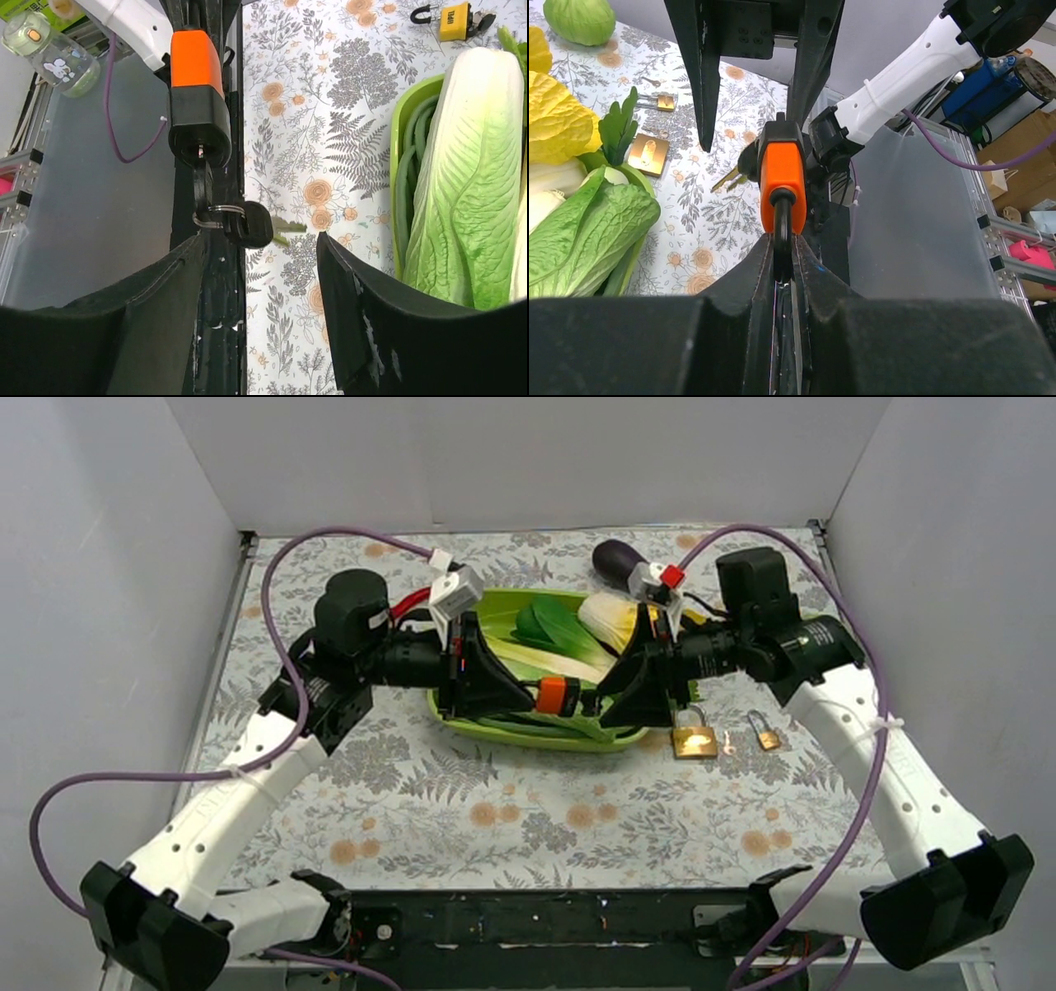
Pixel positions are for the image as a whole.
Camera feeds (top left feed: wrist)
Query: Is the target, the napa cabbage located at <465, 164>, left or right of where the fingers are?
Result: Right
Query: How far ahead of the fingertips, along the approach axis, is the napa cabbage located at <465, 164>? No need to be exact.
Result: Approx. 12 cm
